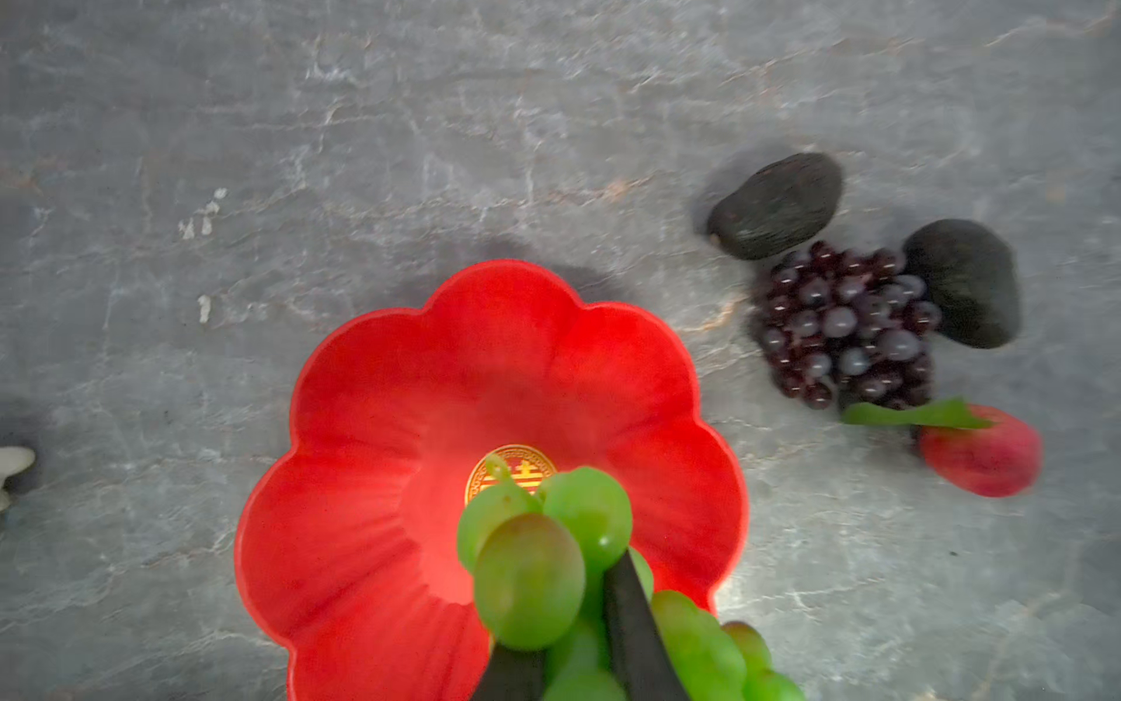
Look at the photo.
[request] Give me the range from the camera to the avocado.
[reply] ~24.3 centimeters
[request] What depth does the camera see the small red-pink fruit at?
[reply] ~24.7 centimeters
[request] For a 4 centimeters opening, is the avocado narrow enough? Answer yes or no.
[reply] No
[request] Give an estimate of the distance between the small red-pink fruit near (x=982, y=451) and the avocado near (x=777, y=202).
[reply] ~19.6 centimeters
